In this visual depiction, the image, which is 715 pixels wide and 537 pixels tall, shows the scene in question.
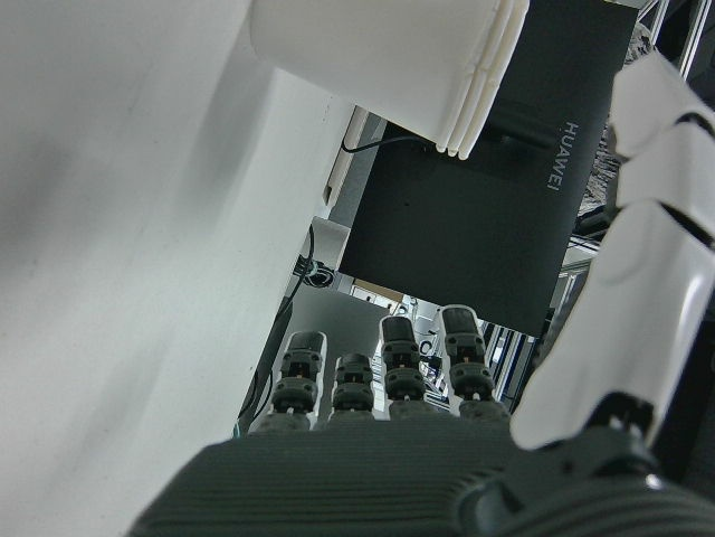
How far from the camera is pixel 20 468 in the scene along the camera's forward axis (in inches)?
7.35

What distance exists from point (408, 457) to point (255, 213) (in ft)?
0.97

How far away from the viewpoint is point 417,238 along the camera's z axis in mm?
781

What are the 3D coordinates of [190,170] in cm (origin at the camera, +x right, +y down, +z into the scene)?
(-7.7, -4.6, 23.5)

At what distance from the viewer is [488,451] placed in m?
0.08

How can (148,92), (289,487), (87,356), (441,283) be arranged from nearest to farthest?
(289,487) < (148,92) < (87,356) < (441,283)

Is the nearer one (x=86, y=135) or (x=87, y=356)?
(x=86, y=135)

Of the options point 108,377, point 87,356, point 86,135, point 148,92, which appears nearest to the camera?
point 86,135

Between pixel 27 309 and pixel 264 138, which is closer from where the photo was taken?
pixel 27 309

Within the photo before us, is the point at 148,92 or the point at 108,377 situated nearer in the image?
the point at 148,92

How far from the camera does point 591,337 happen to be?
0.242ft

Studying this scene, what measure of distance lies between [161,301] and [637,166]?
226 millimetres

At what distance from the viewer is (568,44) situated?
31.03 inches

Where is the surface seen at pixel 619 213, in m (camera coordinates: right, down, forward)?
(0.041, -0.009, 0.082)

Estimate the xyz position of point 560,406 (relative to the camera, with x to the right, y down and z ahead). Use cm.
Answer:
(2.8, 1.9, 7.3)

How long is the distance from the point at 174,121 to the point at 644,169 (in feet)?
0.58

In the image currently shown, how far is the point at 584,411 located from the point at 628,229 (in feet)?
0.09

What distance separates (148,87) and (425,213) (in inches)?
24.60

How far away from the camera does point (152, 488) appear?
0.35 meters

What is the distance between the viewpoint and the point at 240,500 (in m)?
0.07

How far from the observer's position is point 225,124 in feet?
0.84

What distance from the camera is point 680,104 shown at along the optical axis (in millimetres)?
86

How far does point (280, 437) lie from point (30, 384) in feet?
0.43
